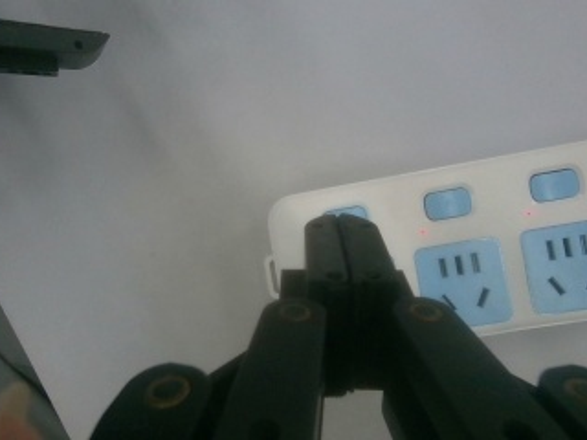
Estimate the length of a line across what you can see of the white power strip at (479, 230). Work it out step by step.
Real span ≈ 6.9 cm
Edge pixels: (468, 163), (498, 333)
Span in the image = √((498 - 468)² + (333 - 163)²) = 173 px
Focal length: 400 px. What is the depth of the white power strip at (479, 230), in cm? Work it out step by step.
Depth = focal length × real span / span in the image = 400 × 6.9 / 173 = 16.0 cm
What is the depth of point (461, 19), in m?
0.187
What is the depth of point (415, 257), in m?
0.161
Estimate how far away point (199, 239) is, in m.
0.201
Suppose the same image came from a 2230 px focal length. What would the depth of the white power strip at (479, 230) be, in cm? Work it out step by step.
Depth = focal length × real span / span in the image = 2230 × 6.9 / 173 = 88.9 cm
